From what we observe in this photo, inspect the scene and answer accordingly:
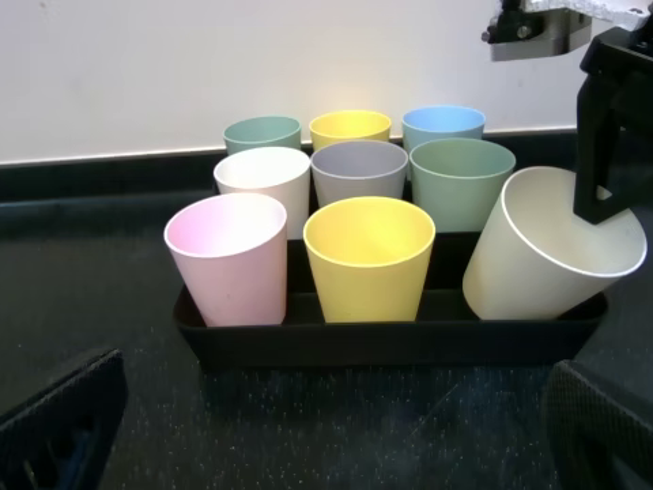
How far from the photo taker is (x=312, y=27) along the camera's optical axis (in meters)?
0.417

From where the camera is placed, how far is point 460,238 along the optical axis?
0.310 m

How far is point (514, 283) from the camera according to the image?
25.2 centimetres

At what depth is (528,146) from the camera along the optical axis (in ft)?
1.505

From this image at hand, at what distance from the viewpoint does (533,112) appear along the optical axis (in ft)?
1.501

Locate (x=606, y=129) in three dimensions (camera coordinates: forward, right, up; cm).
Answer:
(21.2, 13.3, 5.5)

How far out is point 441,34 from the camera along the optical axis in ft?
1.383

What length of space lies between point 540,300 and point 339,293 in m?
0.113

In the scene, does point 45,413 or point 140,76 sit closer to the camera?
point 45,413

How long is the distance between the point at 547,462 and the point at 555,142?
0.337 meters

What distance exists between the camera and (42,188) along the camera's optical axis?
1.583 feet

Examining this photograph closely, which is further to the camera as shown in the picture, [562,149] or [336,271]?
[562,149]

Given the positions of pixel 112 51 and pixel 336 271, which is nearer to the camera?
pixel 336 271

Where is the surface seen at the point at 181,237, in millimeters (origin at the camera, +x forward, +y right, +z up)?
(267, -89, 5)

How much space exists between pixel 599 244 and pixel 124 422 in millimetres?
297

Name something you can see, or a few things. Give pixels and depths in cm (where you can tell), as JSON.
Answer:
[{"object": "tray", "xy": [389, 345], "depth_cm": 26.6}, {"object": "yellow cup", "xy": [369, 259]}, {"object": "counter", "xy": [23, 274], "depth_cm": 38.6}, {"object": "white cup", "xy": [539, 266], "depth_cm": 23.5}]

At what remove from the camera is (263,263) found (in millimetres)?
256

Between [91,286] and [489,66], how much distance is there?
422 mm
